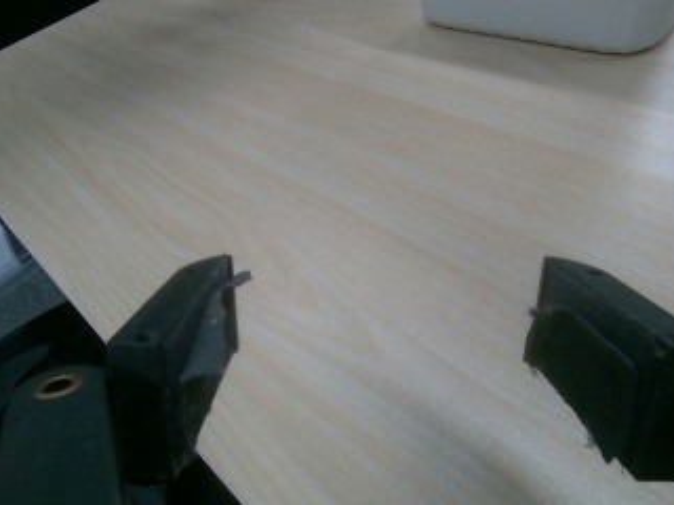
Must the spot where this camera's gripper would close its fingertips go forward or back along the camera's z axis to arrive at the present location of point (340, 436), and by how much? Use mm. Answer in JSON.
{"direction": "forward", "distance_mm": 31}

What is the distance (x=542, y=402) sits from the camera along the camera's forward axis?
0.450 ft

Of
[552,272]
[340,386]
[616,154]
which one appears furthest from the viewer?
[616,154]

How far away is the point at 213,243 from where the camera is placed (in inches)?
8.25

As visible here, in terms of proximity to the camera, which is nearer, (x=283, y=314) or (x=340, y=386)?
(x=340, y=386)

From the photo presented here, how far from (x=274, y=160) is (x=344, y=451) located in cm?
15.2

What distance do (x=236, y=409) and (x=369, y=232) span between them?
0.088m

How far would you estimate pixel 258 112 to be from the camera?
274mm

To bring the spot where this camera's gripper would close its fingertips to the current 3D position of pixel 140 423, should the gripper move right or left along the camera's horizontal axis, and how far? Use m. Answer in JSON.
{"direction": "left", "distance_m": 0.039}

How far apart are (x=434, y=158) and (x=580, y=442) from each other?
13.5 cm

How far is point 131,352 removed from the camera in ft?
0.216

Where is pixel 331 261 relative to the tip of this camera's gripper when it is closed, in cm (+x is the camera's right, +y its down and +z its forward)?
(-1.2, -0.3, 7.6)

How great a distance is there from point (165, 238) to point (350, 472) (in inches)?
5.47

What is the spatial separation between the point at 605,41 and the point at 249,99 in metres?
0.202

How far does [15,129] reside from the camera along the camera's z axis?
32.2 cm

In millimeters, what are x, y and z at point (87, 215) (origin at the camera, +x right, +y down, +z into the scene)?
(-131, -19, 241)

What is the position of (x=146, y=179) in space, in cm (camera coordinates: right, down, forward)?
(-10.5, -4.0, 25.2)

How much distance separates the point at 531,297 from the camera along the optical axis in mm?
161

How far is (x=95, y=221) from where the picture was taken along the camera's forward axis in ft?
0.776

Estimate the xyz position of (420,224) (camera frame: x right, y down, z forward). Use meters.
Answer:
(0.035, -0.012, 0.193)

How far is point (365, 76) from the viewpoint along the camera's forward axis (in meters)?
0.276

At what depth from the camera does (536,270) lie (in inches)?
6.58

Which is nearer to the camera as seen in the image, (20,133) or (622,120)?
(622,120)

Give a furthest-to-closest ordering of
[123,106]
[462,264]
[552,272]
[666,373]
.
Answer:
[123,106] → [462,264] → [552,272] → [666,373]

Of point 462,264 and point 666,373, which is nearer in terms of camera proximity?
point 666,373

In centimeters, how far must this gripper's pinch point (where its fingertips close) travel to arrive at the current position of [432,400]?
5.5

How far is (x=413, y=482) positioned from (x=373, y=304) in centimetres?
6.3
